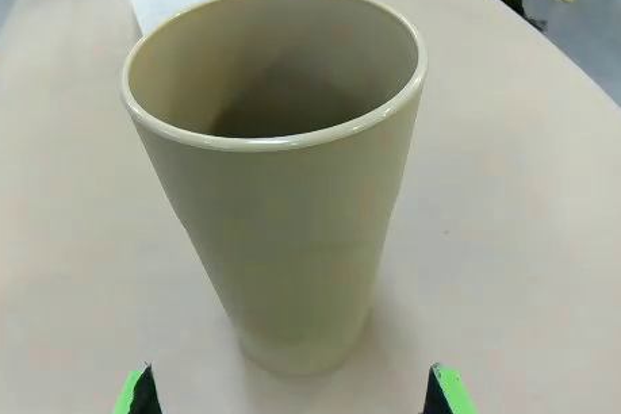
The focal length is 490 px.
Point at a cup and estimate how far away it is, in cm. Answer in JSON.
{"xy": [271, 100], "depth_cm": 19.0}
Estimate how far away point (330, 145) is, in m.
0.112
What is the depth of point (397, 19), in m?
0.141
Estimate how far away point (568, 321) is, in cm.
24.0
